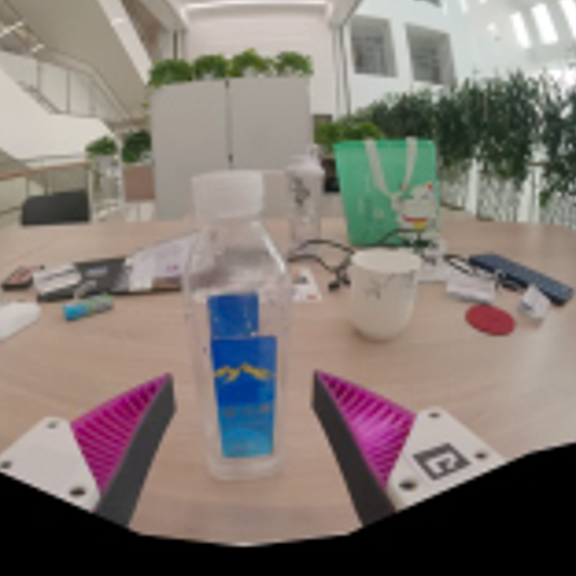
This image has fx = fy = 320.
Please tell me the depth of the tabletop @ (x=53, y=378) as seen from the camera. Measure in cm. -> Its depth is about 27.9 cm.
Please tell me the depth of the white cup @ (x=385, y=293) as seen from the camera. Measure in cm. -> Its depth is about 35.5 cm.
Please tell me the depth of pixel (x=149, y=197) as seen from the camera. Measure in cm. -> Its depth is about 296.6 cm.
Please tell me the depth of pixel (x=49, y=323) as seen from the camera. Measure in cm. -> Its depth is about 38.5 cm.
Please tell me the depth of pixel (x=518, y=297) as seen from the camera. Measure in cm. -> Its depth is about 48.3 cm.
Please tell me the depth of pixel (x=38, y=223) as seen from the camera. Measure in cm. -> Its depth is about 128.1 cm.
